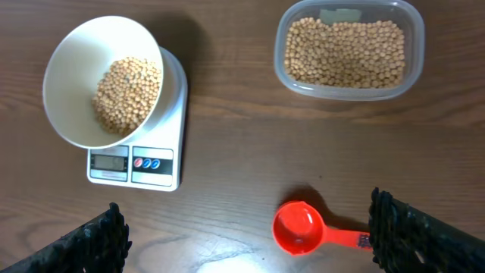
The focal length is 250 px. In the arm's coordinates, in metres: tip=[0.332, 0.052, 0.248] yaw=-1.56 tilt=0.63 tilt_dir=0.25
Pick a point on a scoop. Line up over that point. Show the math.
Scoop: pixel (301, 231)
Where the gripper would land: (272, 192)
Gap right in the image ≈ 0.038 m
Gap up in the image ≈ -0.050 m
Image right, in the arm's axes = (cos(yaw), sin(yaw)) = (cos(-1.56), sin(-1.56)) = (0.011, -1.000)
Image up, in the arm's axes = (-sin(yaw), cos(yaw)) = (1.000, 0.011)
Move = gap right × image right + gap up × image up = 0.038 × (0.011, -1.000) + (-0.050) × (1.000, 0.011) = (-0.050, -0.039) m
Target = tip + move = (0.332, 0.052) + (-0.050, -0.039) = (0.282, 0.013) m
Length of the move = √((-0.050)² + (-0.039)²) = 0.063 m
Already lined up (within 0.02 m)? 0.063 ≥ 0.02, so no
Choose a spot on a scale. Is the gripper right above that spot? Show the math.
Scale: pixel (137, 164)
Where the gripper would land: (272, 192)
Gap right in the image ≈ -0.200 m
Gap up in the image ≈ 0.039 m
Image right, in the arm's axes = (cos(yaw), sin(yaw)) = (cos(-1.56), sin(-1.56)) = (0.011, -1.000)
Image up, in the arm's axes = (-sin(yaw), cos(yaw)) = (1.000, 0.011)
Move = gap right × image right + gap up × image up = -0.200 × (0.011, -1.000) + 0.039 × (1.000, 0.011) = (0.037, 0.200) m
Target = tip + move = (0.332, 0.052) + (0.037, 0.200) = (0.369, 0.252) m
Length of the move = √(0.037² + 0.200²) = 0.203 m
Lined up (within 0.02 m)? 0.203 ≥ 0.02, so no
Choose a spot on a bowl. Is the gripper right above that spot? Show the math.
Bowl: pixel (395, 10)
Where the gripper would land: (272, 192)
Gap right in the image ≈ 0.149 m
Gap up in the image ≈ 0.209 m
Image right, in the arm's axes = (cos(yaw), sin(yaw)) = (cos(-1.56), sin(-1.56)) = (0.011, -1.000)
Image up, in the arm's axes = (-sin(yaw), cos(yaw)) = (1.000, 0.011)
Move = gap right × image right + gap up × image up = 0.149 × (0.011, -1.000) + 0.209 × (1.000, 0.011) = (0.211, -0.147) m
Target = tip + move = (0.332, 0.052) + (0.211, -0.147) = (0.543, -0.095) m
Length of the move = √(0.211² + (-0.147)²) = 0.257 m
Lined up (within 0.02 m)? 0.257 ≥ 0.02, so no
